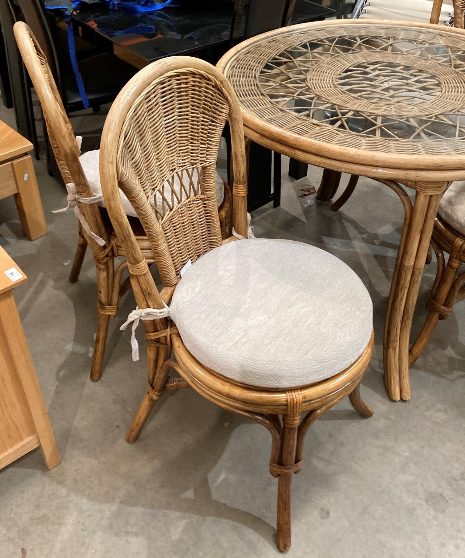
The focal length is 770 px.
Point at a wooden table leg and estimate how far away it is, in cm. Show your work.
Position in the image: (407, 286)
Edges: (390, 397), (426, 184)
Apparent span = √((426 − 390)² + (397 − 184)²) = 216 px
True span ≈ 52.8 cm
Distance = focal length × true span ÷ apparent span = 770 × 52.8 ÷ 216 = 188.2 cm
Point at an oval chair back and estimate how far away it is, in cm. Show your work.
Position in the image: (171, 161)
Edges: (158, 306), (176, 56)
Apparent span = √((176 − 158)² + (306 − 56)²) = 251 px
True span ≈ 51.1 cm
Distance = focal length × true span ÷ apparent span = 770 × 51.1 ÷ 251 = 156.8 cm
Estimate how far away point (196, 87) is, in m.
1.560
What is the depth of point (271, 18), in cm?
234.4
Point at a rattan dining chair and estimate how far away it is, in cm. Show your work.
Position in the image: (227, 284)
Edges: (134, 80), (288, 545)
Apparent span = √((288 − 134)² + (545 − 80)²) = 490 px
True span ≈ 99.2 cm
Distance = focal length × true span ÷ apparent span = 770 × 99.2 ÷ 490 = 155.9 cm
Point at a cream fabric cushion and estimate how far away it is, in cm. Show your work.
Position in the image: (273, 312)
Edges: (171, 302), (372, 324)
Apparent span = √((372 − 171)² + (324 − 302)²) = 202 px
True span ≈ 40.8 cm
Distance = focal length × true span ÷ apparent span = 770 × 40.8 ÷ 202 = 155.5 cm
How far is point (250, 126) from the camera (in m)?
1.733
